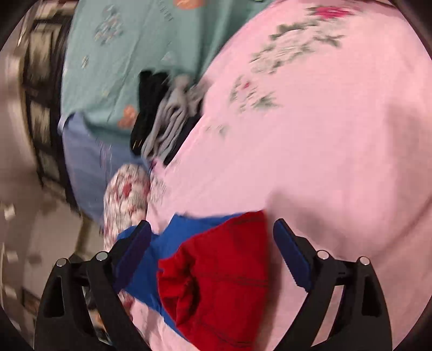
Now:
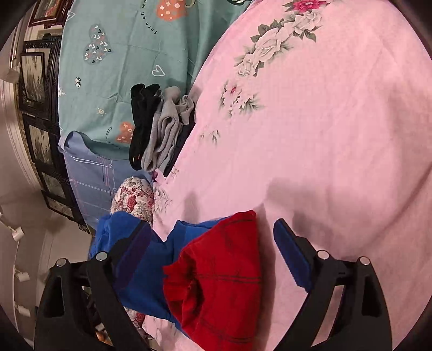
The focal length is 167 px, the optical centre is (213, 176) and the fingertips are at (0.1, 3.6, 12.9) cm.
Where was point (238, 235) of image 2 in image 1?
[245, 235]
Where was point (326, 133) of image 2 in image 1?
[345, 140]
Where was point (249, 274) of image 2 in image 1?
[253, 276]
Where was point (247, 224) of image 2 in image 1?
[257, 224]
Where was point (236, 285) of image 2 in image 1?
[239, 286]
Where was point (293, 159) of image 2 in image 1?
[307, 163]
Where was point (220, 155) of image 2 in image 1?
[227, 150]
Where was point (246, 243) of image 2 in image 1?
[254, 244]
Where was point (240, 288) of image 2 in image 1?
[244, 289]
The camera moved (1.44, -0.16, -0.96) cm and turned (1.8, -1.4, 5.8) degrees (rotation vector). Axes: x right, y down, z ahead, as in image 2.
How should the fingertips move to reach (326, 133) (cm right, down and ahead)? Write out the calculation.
In image 1: (345, 140)
Lens distortion: too large to triangulate
Estimated depth ≈ 11.4 cm
Right of the camera ≈ 9.6 cm
Down from the camera ≈ -3.6 cm
From the fingertips = (right, down, depth) - fingertips = (9.6, -3.6, 11.4) - (0.1, 3.6, 12.9) = (9.5, -7.2, -1.5) cm
Between the fingers? no
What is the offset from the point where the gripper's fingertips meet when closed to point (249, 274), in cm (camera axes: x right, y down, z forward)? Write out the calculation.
In image 1: (253, 276)
Lens distortion: too large to triangulate
Estimated depth ≈ 12.0 cm
Right of the camera ≈ 3.0 cm
Down from the camera ≈ 8.3 cm
From the fingertips = (right, down, depth) - fingertips = (3.0, 8.3, 12.0) - (0.1, 3.6, 12.9) = (2.9, 4.7, -0.9) cm
Between the fingers? no
